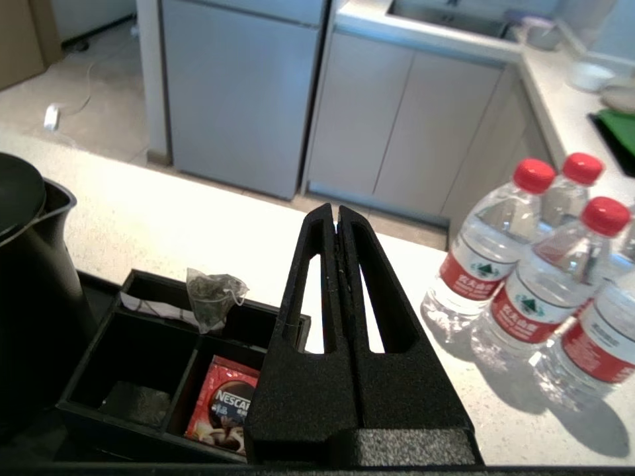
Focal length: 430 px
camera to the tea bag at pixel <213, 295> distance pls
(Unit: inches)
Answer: About 12.9 in.
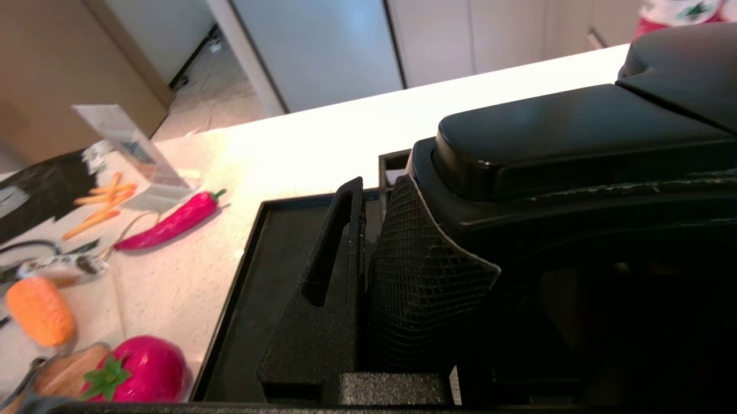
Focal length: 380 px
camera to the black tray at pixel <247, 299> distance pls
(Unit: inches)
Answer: About 16.0 in.
